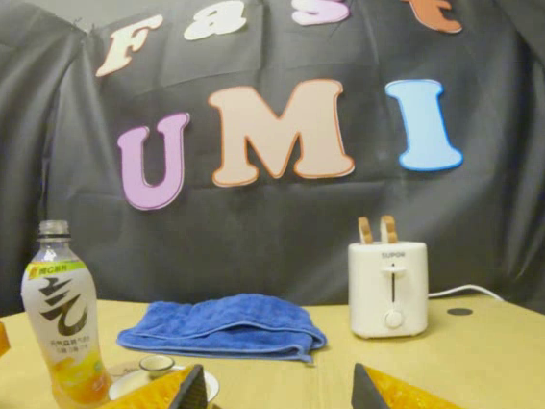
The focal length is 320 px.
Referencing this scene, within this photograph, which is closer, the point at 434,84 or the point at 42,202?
the point at 434,84

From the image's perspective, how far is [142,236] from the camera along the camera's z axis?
0.850 m

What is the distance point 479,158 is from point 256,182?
1.912 feet

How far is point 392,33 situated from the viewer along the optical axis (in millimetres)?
792

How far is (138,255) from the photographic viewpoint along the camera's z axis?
843 millimetres

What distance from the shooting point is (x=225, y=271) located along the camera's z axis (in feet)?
2.586

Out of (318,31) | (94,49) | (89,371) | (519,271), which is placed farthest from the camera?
(94,49)

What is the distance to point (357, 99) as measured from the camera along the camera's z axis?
2.545ft

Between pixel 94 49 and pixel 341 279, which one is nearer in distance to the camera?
pixel 341 279

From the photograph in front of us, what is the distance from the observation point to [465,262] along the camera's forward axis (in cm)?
61.1

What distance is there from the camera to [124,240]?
862 mm

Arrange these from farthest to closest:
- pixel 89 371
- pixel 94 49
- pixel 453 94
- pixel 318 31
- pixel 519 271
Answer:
pixel 94 49 → pixel 318 31 → pixel 453 94 → pixel 519 271 → pixel 89 371

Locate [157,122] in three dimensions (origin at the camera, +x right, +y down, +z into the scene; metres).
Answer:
(-0.367, -0.305, 0.905)

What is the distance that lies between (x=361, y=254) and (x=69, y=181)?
102.9 cm

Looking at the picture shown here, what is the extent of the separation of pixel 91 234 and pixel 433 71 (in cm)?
119.8

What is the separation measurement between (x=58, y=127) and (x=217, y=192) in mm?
838

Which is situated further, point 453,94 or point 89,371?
point 453,94

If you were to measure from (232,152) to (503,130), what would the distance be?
73.4cm

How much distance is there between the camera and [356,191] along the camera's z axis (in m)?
0.737

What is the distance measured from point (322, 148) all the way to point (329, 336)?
52.1cm

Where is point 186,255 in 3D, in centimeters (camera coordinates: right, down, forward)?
(-23.9, 15.6, 81.4)

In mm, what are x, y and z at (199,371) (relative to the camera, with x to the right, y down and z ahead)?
(-37, 91, 125)

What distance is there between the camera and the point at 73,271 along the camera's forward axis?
21.0cm
